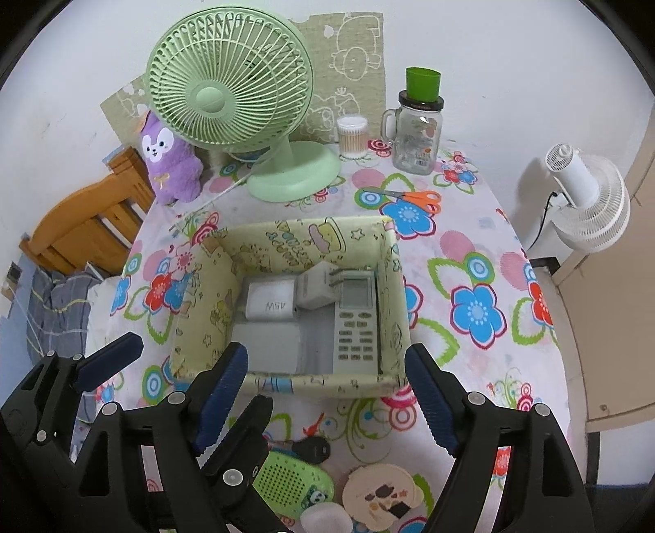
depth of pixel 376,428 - 0.225 meters
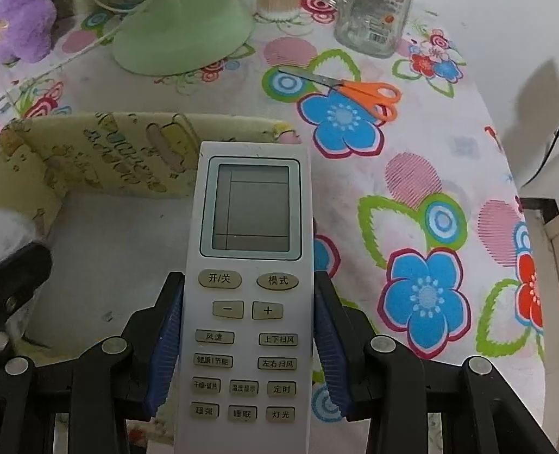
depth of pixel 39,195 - 0.205 meters
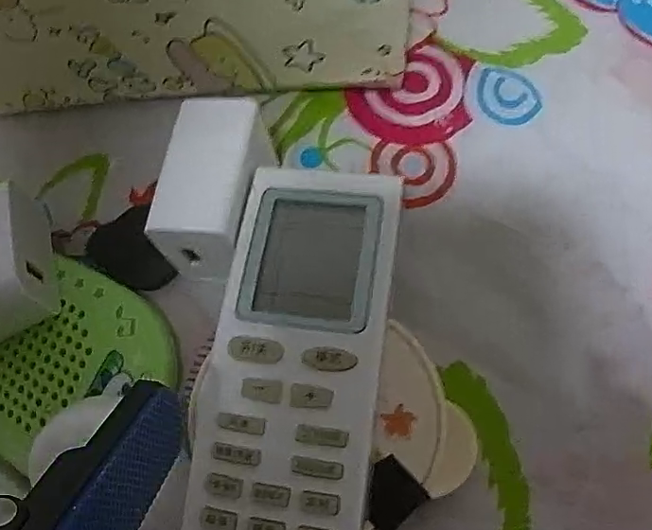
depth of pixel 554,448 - 0.154 meters
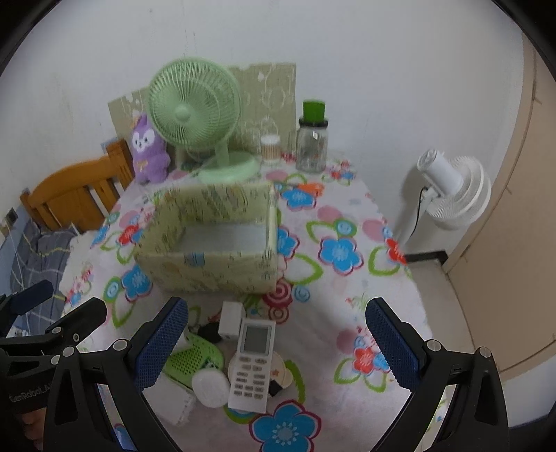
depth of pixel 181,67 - 0.272 meters
